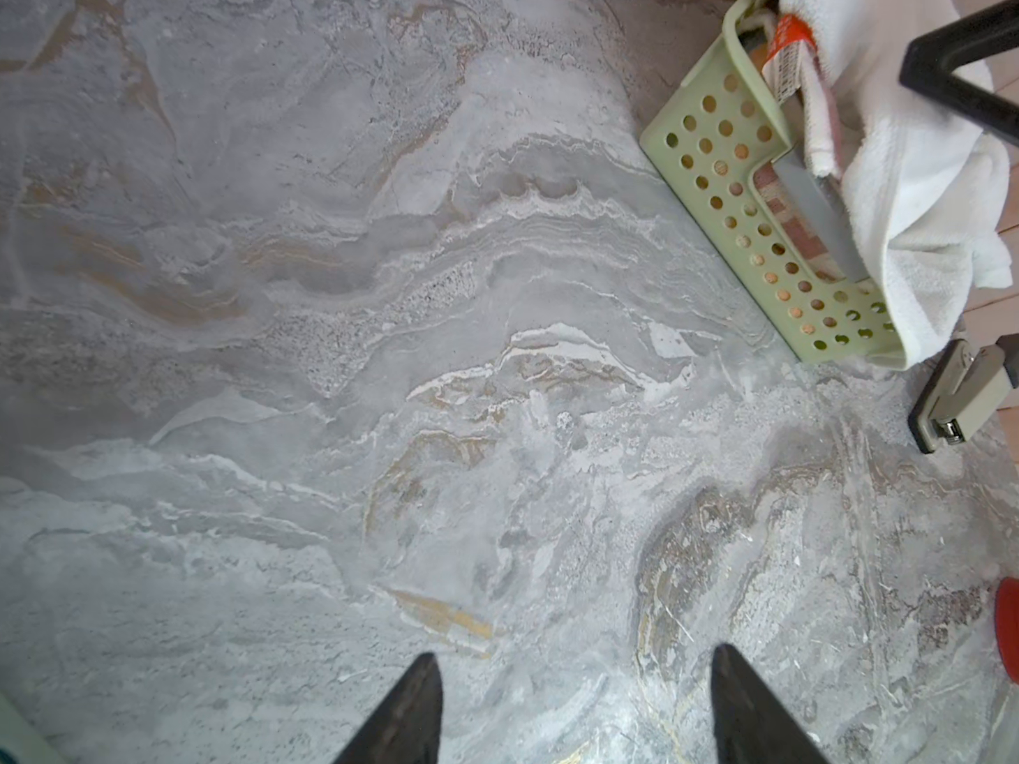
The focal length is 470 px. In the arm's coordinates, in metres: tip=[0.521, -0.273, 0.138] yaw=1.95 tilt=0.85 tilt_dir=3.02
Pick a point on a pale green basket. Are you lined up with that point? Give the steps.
Pale green basket: at (717, 133)
Spot straight below the gripper: (433, 605)
Offset right in the picture ≈ 0.124 m
Offset up in the picture ≈ 0.226 m
Picture right, in the arm's axes = (cos(yaw), sin(yaw)) = (cos(1.95), sin(1.95)) = (-0.370, 0.929)
Picture up, in the arm's axes = (-sin(yaw), cos(yaw)) = (-0.929, -0.370)
Move = offset right × picture right + offset up × picture up = 0.124 × (-0.370, 0.929) + 0.226 × (-0.929, -0.370) = (-0.256, 0.032) m
Goal = tip + move = (0.521, -0.273) + (-0.256, 0.032) = (0.265, -0.241) m
Distance to move = √((-0.256)² + 0.032²) = 0.258 m
Lined up (within 0.02 m)? 0.258 ≥ 0.02, so no
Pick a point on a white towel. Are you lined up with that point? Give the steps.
White towel: at (927, 171)
Spot straight below the gripper: (433, 605)
Offset right in the picture ≈ 0.271 m
Offset up in the picture ≈ 0.234 m
Picture right, in the arm's axes = (cos(yaw), sin(yaw)) = (cos(1.95), sin(1.95)) = (-0.370, 0.929)
Picture up, in the arm's axes = (-sin(yaw), cos(yaw)) = (-0.929, -0.370)
Move = offset right × picture right + offset up × picture up = 0.271 × (-0.370, 0.929) + 0.234 × (-0.929, -0.370) = (-0.318, 0.165) m
Goal = tip + move = (0.521, -0.273) + (-0.318, 0.165) = (0.203, -0.108) m
Distance to move = √((-0.318)² + 0.165²) = 0.358 m
Lined up (within 0.02 m)? 0.358 ≥ 0.02, so no
